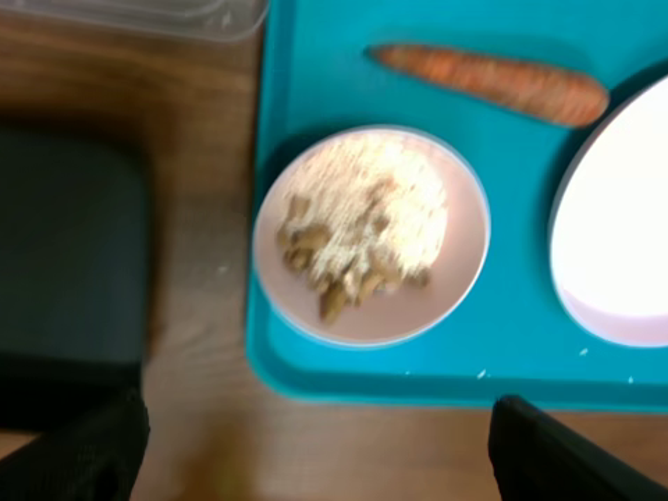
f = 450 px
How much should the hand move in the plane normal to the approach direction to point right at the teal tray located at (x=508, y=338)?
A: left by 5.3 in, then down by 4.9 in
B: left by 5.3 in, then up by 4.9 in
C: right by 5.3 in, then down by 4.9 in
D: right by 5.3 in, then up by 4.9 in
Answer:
C
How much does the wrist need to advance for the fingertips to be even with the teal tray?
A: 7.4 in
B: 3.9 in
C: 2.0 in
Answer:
A
